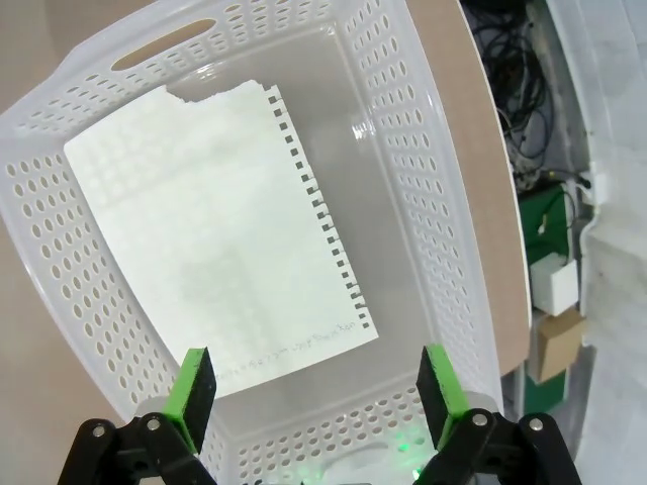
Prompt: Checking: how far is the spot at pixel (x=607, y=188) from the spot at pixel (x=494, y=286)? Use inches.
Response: 48

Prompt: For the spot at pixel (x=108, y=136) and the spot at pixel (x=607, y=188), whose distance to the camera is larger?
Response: spot at pixel (x=607, y=188)

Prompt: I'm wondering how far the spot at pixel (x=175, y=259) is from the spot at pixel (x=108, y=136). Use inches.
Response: 4

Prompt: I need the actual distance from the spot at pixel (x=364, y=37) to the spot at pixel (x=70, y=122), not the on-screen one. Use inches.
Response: 7

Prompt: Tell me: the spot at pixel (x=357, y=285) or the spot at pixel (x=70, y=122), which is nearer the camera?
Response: spot at pixel (x=70, y=122)

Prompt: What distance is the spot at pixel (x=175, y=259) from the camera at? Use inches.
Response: 9

